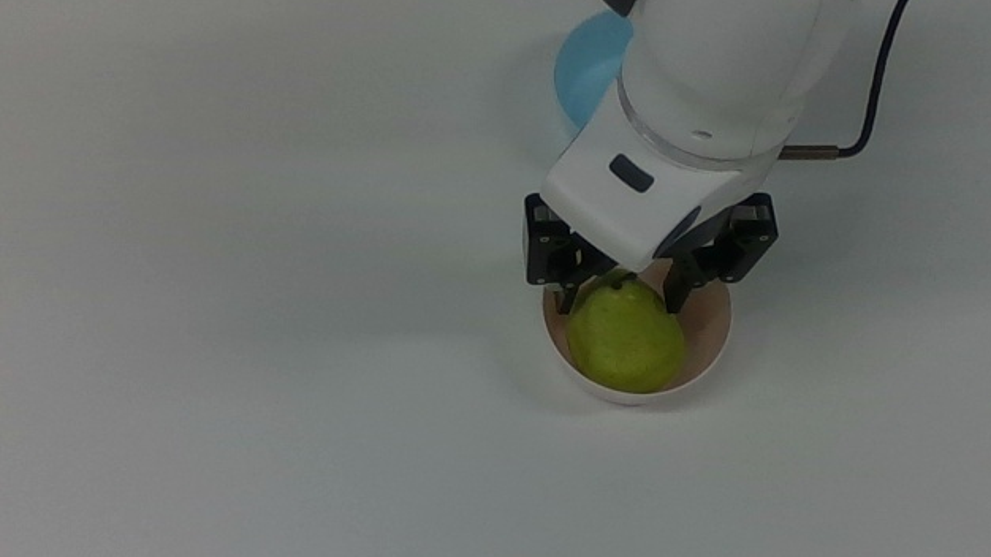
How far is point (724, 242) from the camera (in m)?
0.82
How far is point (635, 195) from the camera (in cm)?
65.1
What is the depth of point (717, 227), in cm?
72.5
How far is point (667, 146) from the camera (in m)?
0.65
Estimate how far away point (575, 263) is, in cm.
81.8
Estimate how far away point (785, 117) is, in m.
0.64
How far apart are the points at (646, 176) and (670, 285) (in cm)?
21.5
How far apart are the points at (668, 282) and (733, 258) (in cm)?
6.8
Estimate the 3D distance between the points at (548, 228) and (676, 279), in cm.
11.6
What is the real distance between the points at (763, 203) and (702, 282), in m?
0.06
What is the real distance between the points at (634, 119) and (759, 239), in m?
0.16
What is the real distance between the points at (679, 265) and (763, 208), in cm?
5.6
